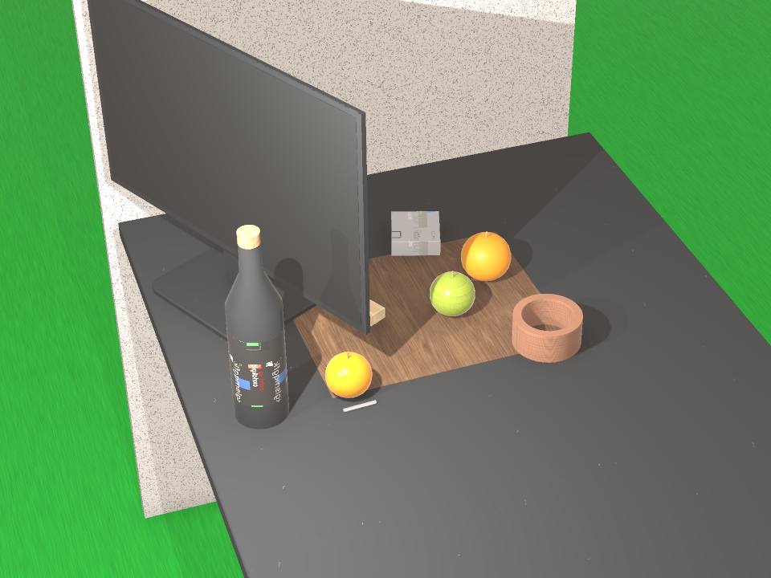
distance from camera to the monitor seen at [235, 163] in metres? Answer in a sentence.
=> The z-distance from the camera to the monitor seen at [235, 163] is 2.29 m.
distance from camera to the bottle seen at [256, 339] in metres? Answer in a sentence.
=> The z-distance from the camera to the bottle seen at [256, 339] is 2.12 m.
distance from camera to pixel [20, 150] in metres? Answer in a sentence.
=> The z-distance from the camera to pixel [20, 150] is 4.24 m.
distance from camera to the box seen at [415, 233] in metres? Answer in a sentence.
=> The z-distance from the camera to the box seen at [415, 233] is 2.54 m.
distance from camera to pixel [193, 74] in metres? Answer in a sentence.
=> The z-distance from the camera to pixel [193, 74] is 2.27 m.
